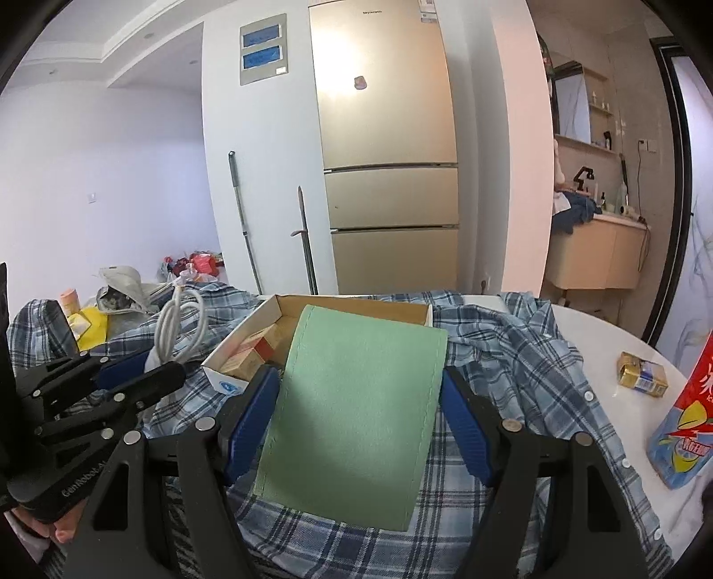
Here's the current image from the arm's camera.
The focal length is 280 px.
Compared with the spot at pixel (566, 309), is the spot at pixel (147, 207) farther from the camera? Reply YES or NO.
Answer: YES
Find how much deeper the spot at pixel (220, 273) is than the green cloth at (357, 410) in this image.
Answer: 2.79 metres
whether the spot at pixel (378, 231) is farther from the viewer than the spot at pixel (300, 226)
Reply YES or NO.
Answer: NO
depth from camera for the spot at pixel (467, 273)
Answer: 1.62 metres
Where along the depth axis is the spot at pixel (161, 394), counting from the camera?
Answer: 0.12 metres
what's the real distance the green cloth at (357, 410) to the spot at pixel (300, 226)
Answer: 1.62 metres
